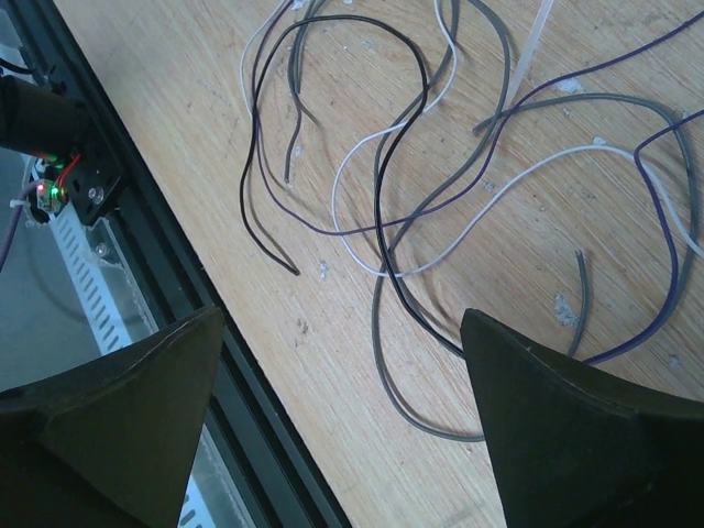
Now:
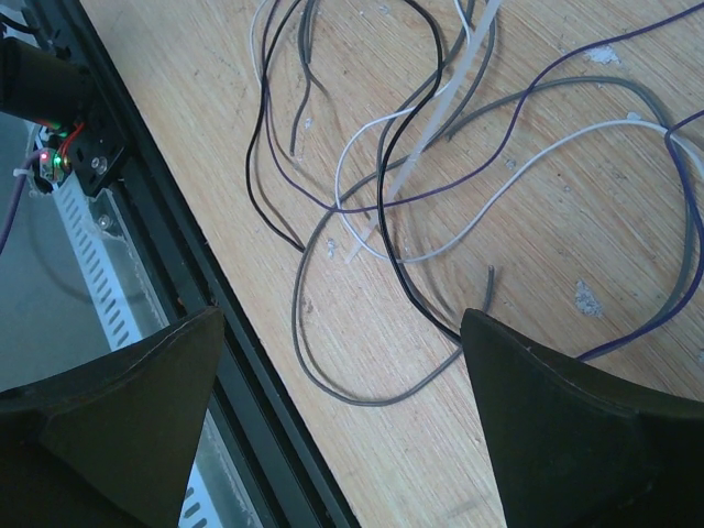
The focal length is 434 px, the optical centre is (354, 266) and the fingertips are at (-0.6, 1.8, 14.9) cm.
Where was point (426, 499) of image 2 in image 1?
[422, 510]
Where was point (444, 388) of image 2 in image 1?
[436, 401]
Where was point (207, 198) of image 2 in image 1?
[202, 225]
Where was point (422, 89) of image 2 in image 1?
[409, 110]
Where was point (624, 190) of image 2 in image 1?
[594, 209]
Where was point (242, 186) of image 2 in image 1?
[236, 212]
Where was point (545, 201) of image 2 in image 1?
[522, 221]
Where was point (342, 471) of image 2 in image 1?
[341, 486]
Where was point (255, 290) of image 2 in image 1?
[251, 313]
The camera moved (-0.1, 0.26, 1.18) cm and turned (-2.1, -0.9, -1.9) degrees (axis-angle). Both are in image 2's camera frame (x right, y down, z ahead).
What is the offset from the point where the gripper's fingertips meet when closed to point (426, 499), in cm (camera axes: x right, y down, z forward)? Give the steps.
Match in image 1: (422, 510)
Lens distortion: small
With the camera's turn undone = (422, 510) rotated by (2.1, 0.9, 1.9) degrees = (420, 492)
Parallax in y = 492 - 499 = -7 px, too small to triangulate
Depth by eye ≈ 22.1 cm
Right of the camera = (x - centre x) × depth / focal length = (426 - 354) × 22.1 / 434 = 3.7 cm
Down from the camera = (y - centre y) × depth / focal length = (499 - 266) × 22.1 / 434 = 11.9 cm
Offset = (right, down, depth) - fingertips = (3.7, 11.9, 22.1) - (-0.6, 1.8, 14.9) = (4.3, 10.1, 7.2) cm
Is that point where the fingertips would close? no
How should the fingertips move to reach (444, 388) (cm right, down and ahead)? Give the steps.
Match in image 1: (436, 401)
Lens distortion: small
With the camera's turn undone = (436, 401) rotated by (2.1, 0.9, 1.9) degrees = (438, 387)
Parallax in x = 438 - 444 = -6 px, too small to triangulate
Depth by eye ≈ 22.2 cm
Right of the camera = (x - centre x) × depth / focal length = (444 - 354) × 22.2 / 434 = 4.6 cm
Down from the camera = (y - centre y) × depth / focal length = (388 - 266) × 22.2 / 434 = 6.2 cm
Offset = (right, down, depth) - fingertips = (4.6, 6.2, 22.2) - (-0.6, 1.8, 14.9) = (5.2, 4.4, 7.3) cm
Is that point where the fingertips would close? no
